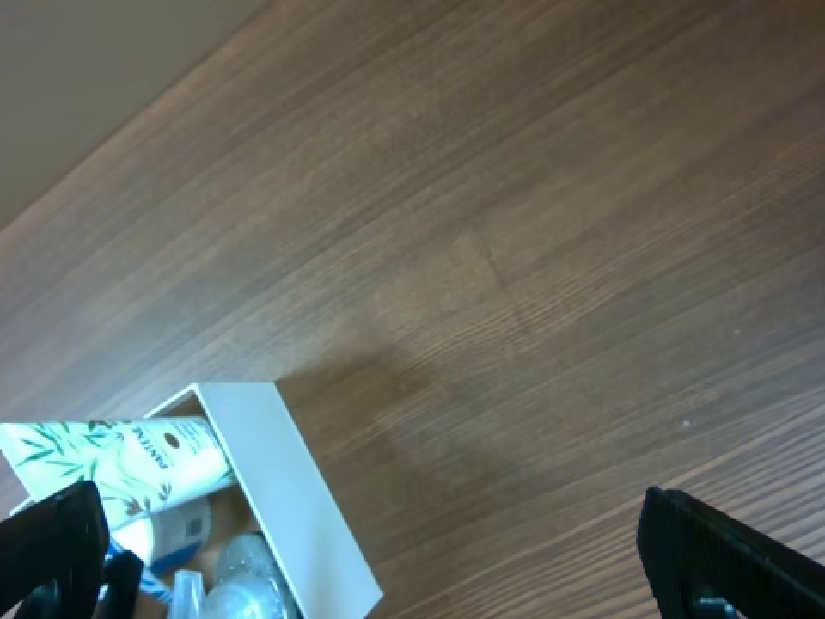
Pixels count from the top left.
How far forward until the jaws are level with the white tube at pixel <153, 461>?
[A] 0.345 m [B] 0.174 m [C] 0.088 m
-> [B]
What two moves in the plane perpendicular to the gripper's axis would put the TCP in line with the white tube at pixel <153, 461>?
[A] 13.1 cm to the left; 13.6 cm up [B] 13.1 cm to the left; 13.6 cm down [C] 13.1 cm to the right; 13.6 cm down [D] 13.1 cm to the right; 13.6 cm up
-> [B]
